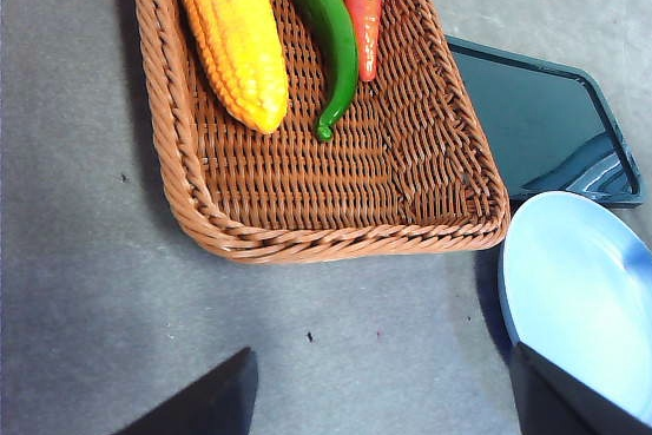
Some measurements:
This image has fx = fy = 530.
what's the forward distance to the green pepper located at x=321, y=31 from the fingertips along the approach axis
28 centimetres

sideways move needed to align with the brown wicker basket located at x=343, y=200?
left by 3 centimetres

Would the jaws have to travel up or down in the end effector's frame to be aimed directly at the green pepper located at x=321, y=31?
up

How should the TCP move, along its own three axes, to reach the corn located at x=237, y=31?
left by 8 centimetres, up by 7 centimetres, forward by 20 centimetres

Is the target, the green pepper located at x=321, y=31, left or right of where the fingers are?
left

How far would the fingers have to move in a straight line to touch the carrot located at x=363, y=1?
31 centimetres

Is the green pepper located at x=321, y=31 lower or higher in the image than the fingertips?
higher

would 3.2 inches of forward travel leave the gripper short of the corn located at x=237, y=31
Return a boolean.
true

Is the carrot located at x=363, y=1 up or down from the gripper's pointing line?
up

